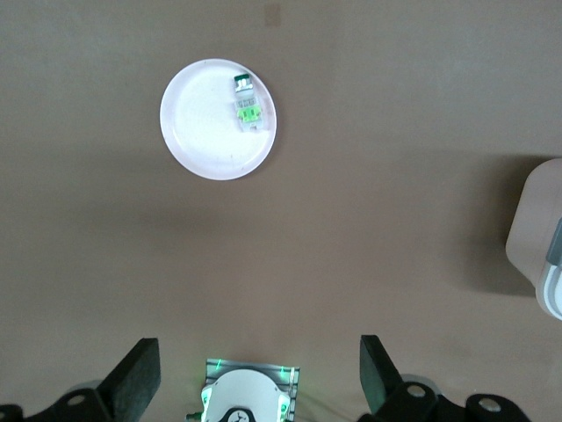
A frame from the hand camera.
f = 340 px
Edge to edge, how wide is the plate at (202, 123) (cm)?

18cm.

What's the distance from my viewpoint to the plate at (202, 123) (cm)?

55cm.

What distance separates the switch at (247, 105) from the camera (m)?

0.51m.

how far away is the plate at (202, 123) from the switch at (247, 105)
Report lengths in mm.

88mm.

